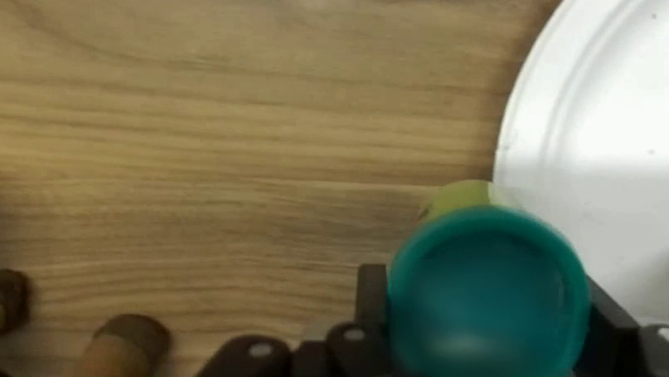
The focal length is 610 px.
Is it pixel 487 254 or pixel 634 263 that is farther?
pixel 634 263

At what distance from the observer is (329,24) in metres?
0.232

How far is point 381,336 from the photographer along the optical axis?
0.125 m

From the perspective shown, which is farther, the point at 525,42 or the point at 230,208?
the point at 230,208

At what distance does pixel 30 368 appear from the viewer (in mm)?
301

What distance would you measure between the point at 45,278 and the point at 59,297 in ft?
0.036

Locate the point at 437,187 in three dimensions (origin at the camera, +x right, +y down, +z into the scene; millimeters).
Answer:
(42, 0, 245)

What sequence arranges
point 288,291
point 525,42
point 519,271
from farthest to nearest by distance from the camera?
point 288,291 > point 525,42 > point 519,271

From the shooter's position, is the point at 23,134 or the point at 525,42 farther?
the point at 23,134

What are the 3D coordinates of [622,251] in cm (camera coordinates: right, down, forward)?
(11.6, 2.5, 23.9)

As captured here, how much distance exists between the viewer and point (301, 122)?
9.64 inches

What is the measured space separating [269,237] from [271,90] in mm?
62

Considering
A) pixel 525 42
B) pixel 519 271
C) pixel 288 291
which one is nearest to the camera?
pixel 519 271

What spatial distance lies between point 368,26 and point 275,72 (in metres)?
0.040

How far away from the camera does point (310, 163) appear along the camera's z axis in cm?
24.9

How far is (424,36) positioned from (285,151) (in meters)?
0.071

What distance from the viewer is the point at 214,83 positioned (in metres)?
0.245

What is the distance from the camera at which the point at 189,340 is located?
284 mm

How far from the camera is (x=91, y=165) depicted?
0.264m

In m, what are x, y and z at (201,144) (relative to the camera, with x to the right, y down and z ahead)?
(-0.055, -0.018, 0.254)

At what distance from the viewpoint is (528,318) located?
0.468 ft

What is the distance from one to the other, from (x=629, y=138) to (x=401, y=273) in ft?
0.436

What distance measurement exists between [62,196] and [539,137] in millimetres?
200
